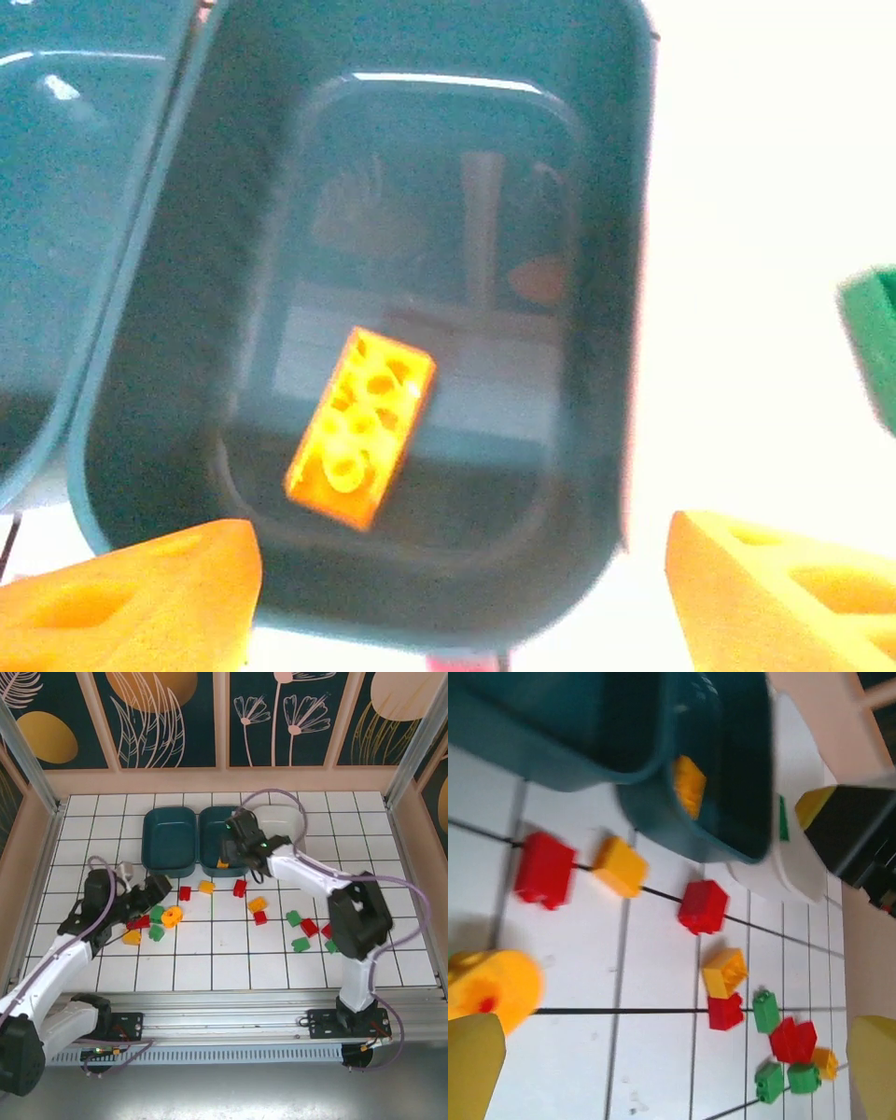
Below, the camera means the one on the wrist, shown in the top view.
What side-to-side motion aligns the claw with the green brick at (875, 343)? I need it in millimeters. 157 mm right
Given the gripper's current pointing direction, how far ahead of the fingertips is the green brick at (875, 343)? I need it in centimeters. 11.5 cm
